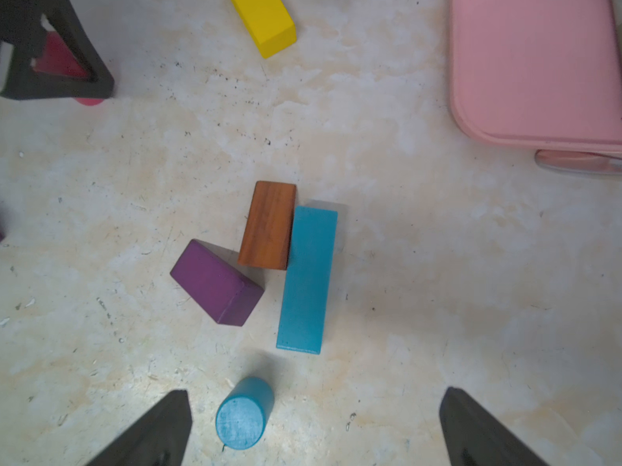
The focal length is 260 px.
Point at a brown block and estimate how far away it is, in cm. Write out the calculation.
Position in the image: (264, 252)
Opposite edges: (261, 267), (272, 182)
Apparent span = sqrt((272 - 261)^2 + (267 - 182)^2) = 86 px
Real span ≈ 5.7 cm
Depth = focal length * real span / apparent span = 260 * 5.7 / 86 = 17.2 cm
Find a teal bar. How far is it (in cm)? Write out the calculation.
Position in the image: (313, 227)
Opposite edges: (286, 277), (329, 283)
Apparent span = sqrt((329 - 286)^2 + (283 - 277)^2) = 43 px
Real span ≈ 2.9 cm
Depth = focal length * real span / apparent span = 260 * 2.9 / 43 = 17.5 cm
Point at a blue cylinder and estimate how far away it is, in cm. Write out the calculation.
Position in the image: (245, 409)
Opposite edges: (221, 404), (267, 421)
Apparent span = sqrt((267 - 221)^2 + (421 - 404)^2) = 49 px
Real span ≈ 2.8 cm
Depth = focal length * real span / apparent span = 260 * 2.8 / 49 = 14.9 cm
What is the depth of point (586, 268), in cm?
18.9
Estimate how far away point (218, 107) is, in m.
0.200
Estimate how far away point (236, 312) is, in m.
0.173
